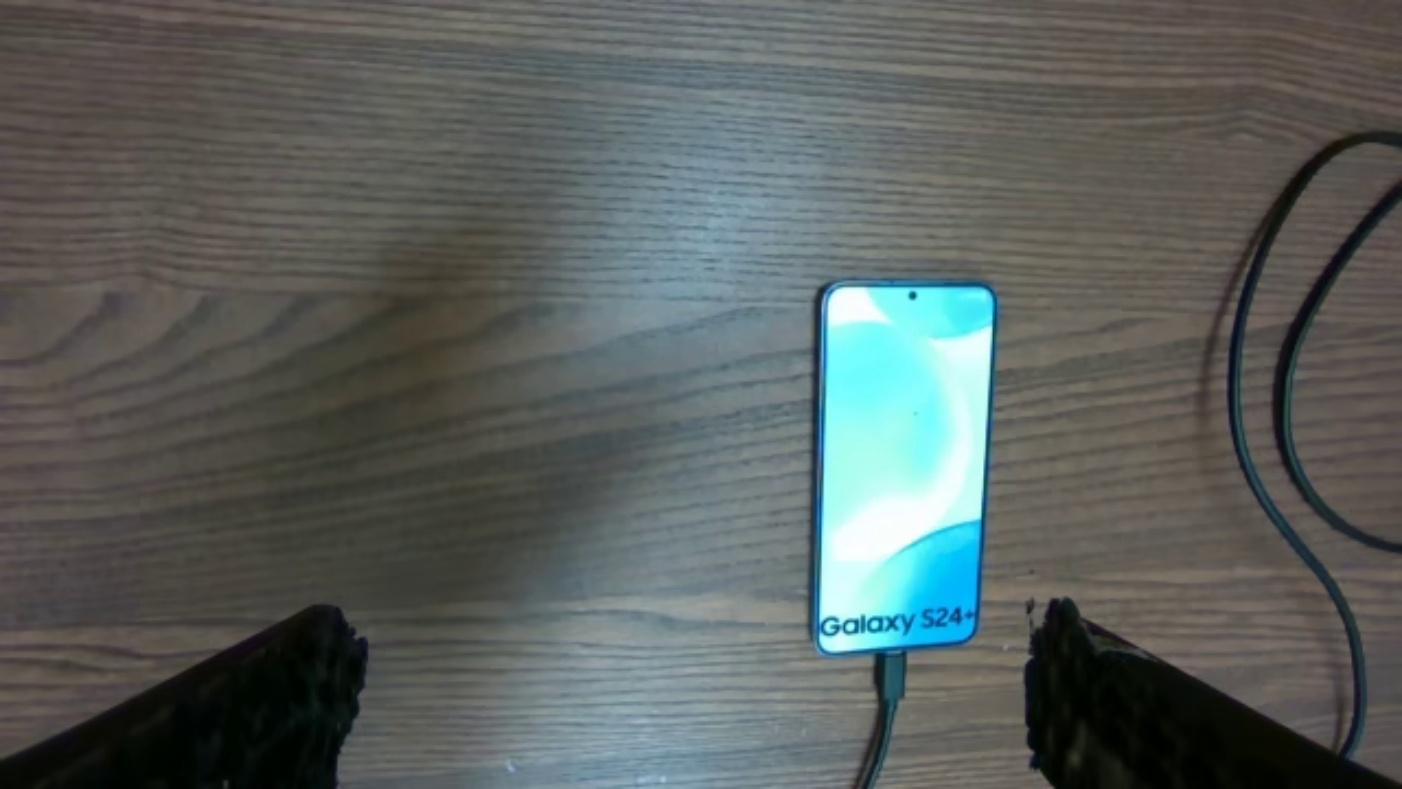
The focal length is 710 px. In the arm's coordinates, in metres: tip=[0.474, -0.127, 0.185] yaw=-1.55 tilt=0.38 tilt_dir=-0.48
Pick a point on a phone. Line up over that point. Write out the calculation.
Phone: pixel (908, 332)
Going straight down, the gripper lands at: (608, 422)
Offset right in the picture ≈ 0.119 m
Offset up in the picture ≈ 0.037 m
Picture right, in the arm's axes = (cos(yaw), sin(yaw)) = (cos(-1.55), sin(-1.55)) = (0.021, -1.000)
Picture up, in the arm's axes = (-sin(yaw), cos(yaw)) = (1.000, 0.021)
Move = offset right · picture right + offset up · picture up = 0.119 · (0.021, -1.000) + 0.037 · (1.000, 0.021) = (0.039, -0.118) m
Goal = tip + move = (0.474, -0.127) + (0.039, -0.118) = (0.513, -0.245) m
Distance to move = √(0.039² + (-0.118)²) = 0.124 m
Lined up to begin with (within 0.02 m)? 0.124 ≥ 0.02, so no
